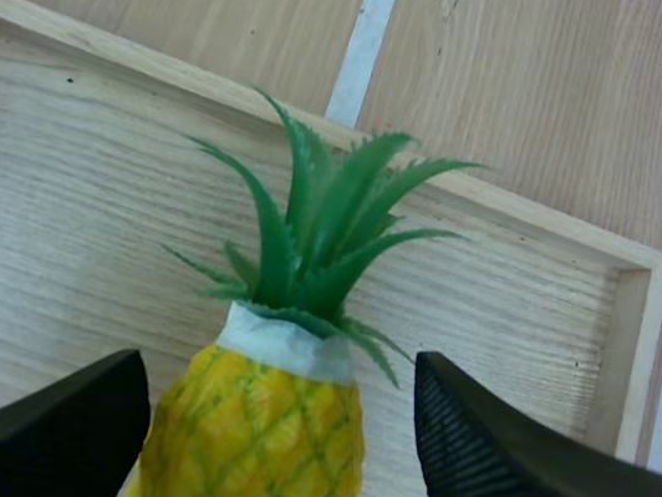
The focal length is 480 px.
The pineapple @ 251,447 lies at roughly 10.0 centimeters from the camera.
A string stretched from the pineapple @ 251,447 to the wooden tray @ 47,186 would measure 11.0 centimeters.
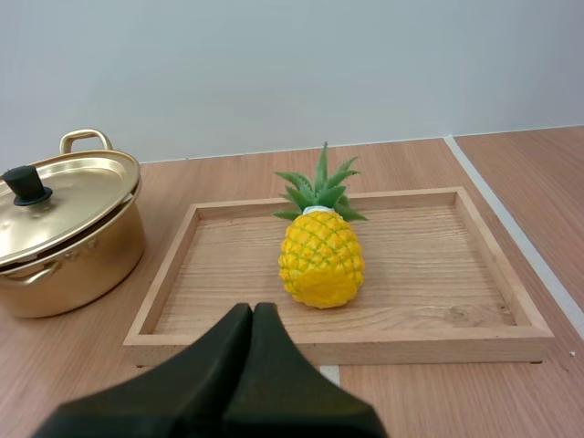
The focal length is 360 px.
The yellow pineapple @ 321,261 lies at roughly 22.4 centimeters from the camera.
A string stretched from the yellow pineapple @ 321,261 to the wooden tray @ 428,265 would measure 10.0 centimeters.
